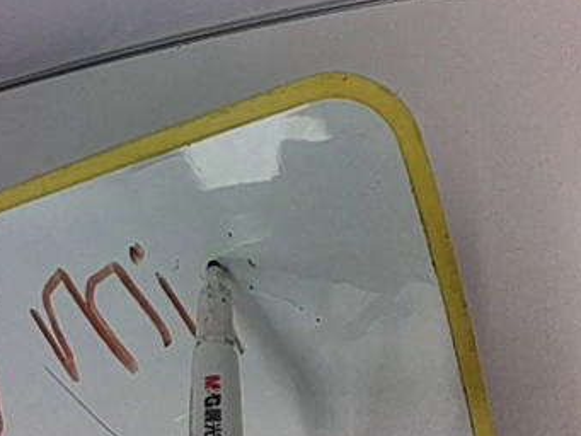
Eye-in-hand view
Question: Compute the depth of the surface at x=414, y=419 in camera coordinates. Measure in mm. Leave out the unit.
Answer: 161

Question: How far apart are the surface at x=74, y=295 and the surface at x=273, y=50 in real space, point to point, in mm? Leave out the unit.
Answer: 385

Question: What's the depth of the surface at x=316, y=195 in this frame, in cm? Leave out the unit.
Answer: 14.3

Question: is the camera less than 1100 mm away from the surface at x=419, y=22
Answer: yes

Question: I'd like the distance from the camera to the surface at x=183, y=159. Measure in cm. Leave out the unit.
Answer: 14.4

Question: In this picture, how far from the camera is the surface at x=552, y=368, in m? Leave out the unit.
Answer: 0.264

